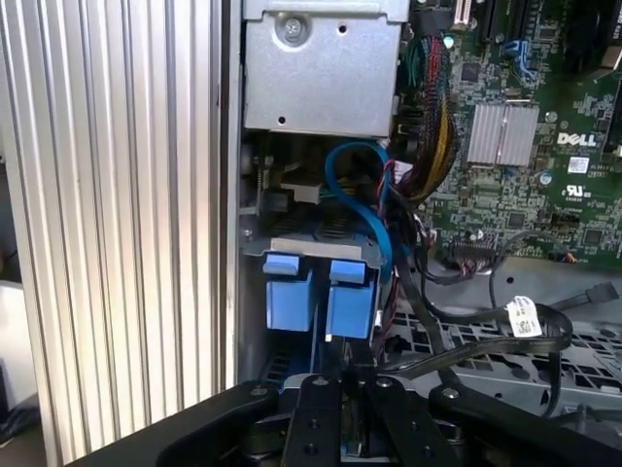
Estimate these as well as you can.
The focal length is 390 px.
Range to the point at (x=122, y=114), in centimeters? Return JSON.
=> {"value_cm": 34.8}
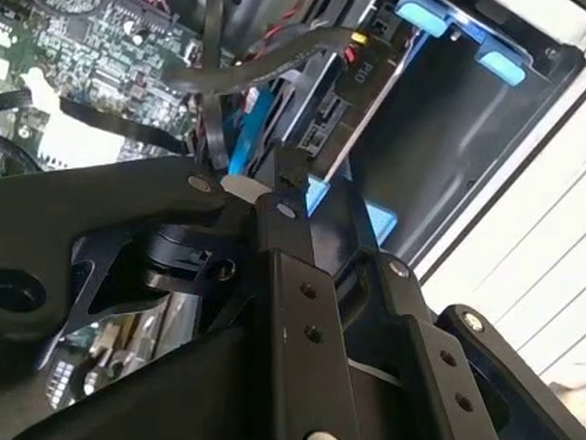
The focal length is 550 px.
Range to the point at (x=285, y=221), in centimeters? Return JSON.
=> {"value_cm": 11.3}
